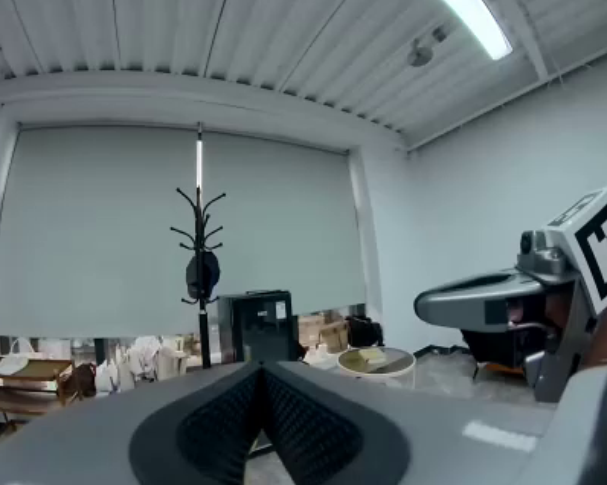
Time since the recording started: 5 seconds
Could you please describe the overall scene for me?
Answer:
This is an indoor room with pale walls, a ribbed ceiling and a bright light overhead. Large blinds cover most of the windows, with furniture and assorted items standing in front of them. Dark gripper fingers reach in from the bottom edge, and part of some grey and white equipment is visible on the right.
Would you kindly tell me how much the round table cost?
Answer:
I'm sorry, but the photo can't tell me what the table cost.
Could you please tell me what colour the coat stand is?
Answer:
It is black.
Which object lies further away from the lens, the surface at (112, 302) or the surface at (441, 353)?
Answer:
The surface at (441, 353).
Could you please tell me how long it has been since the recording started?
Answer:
5 seconds.
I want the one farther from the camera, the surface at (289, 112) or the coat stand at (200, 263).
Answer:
The surface at (289, 112).
